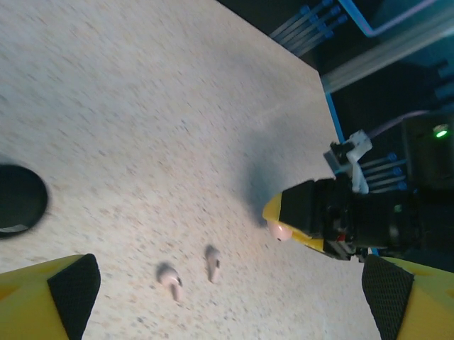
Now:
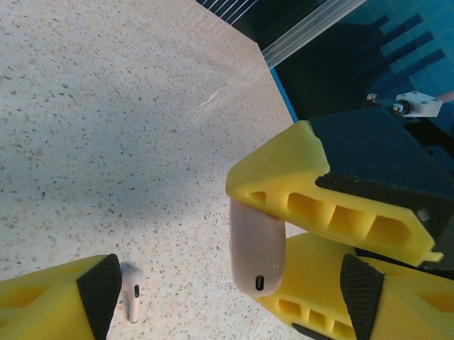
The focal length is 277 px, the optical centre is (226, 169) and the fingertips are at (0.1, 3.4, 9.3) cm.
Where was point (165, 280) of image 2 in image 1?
[231, 261]
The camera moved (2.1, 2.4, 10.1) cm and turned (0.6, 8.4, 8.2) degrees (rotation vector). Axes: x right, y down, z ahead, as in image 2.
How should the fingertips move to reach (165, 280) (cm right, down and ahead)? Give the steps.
Same point in image 1: (231, 261)
Lens distortion: small
Corrected for the turn = (231, 261) rotated by (-0.6, -8.4, -8.2) degrees = (204, 266)
Parallax in x = 204 − 165 = 39 px
Pixels from centre = 204 − 226 = -22 px
Depth = (focal length × move right − pixels from centre × move ahead) ÷ parallax = (277 × 2.1 − (-22) × 10.1) ÷ 39 = (581.7 − (-222.2)) ÷ 39 = 803.9 ÷ 39 = 20.6 cm
Right of the camera = (x − centre x) × depth ÷ focal length = (165 − 226) × 20.6 ÷ 277 = -4.5 cm
Down from the camera = (y − centre y) × depth ÷ focal length = (280 − 169) × 20.6 ÷ 277 = 8.3 cm
Offset = (right, down, depth) − fingertips = (-4.5, 8.3, 20.6) − (0.1, 3.4, 9.3) = (-4.6, 4.9, 11.3) cm
Between the fingers? no
